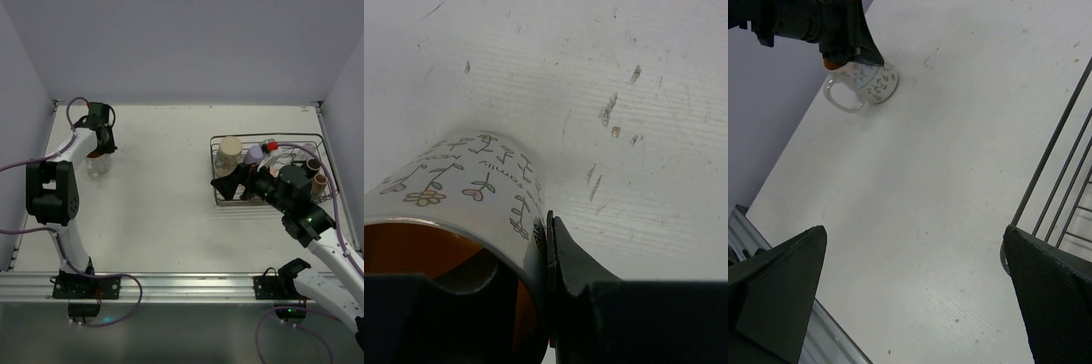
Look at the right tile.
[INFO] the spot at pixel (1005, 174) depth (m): 0.398
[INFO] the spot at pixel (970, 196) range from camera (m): 0.414
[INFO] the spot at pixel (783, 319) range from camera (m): 0.100
